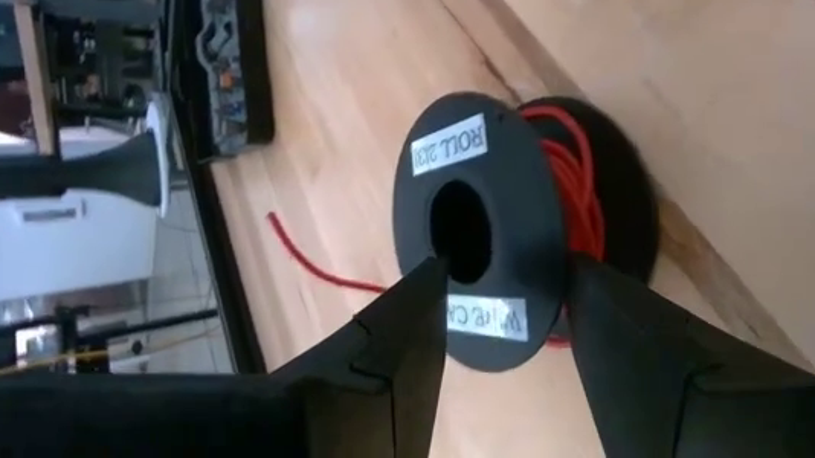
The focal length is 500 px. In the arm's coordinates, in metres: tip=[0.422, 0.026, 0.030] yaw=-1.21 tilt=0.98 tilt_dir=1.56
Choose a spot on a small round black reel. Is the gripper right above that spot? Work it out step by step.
Small round black reel: pixel (479, 232)
Spot straight below the gripper: (515, 273)
Gap right in the image ≈ -0.019 m
Gap up in the image ≈ 0.007 m
Image right, in the arm's axes = (cos(yaw), sin(yaw)) = (cos(-1.21), sin(-1.21)) = (0.353, -0.936)
Image up, in the arm's axes = (-sin(yaw), cos(yaw)) = (0.936, 0.353)
Move = gap right × image right + gap up × image up = -0.019 × (0.353, -0.936) + 0.007 × (0.936, 0.353) = (0.000, 0.020) m
Target = tip + move = (0.422, 0.026) + (0.000, 0.020) = (0.422, 0.046) m
Distance to move = √(0.000² + 0.020²) = 0.02000 m
Lined up (within 0.02 m)? 0.02000 ≥ 0.02, so no
